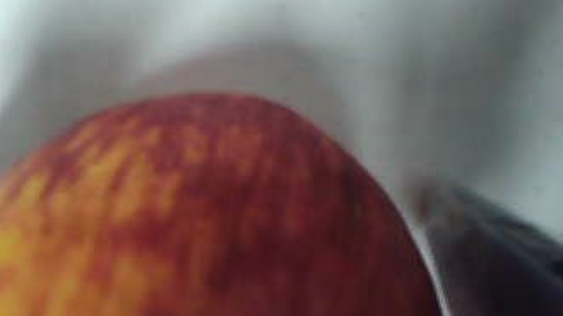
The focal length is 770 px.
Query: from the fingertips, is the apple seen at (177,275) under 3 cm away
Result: no
